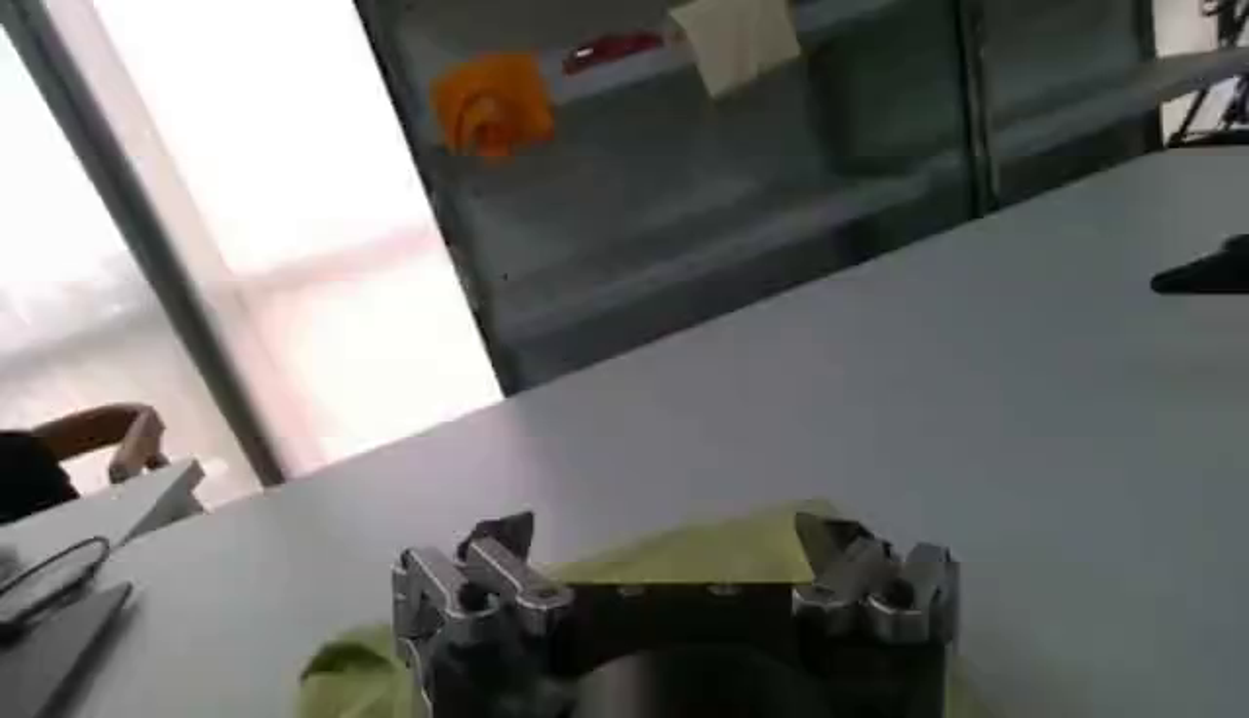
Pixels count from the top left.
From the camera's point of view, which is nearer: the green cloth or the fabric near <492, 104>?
The green cloth

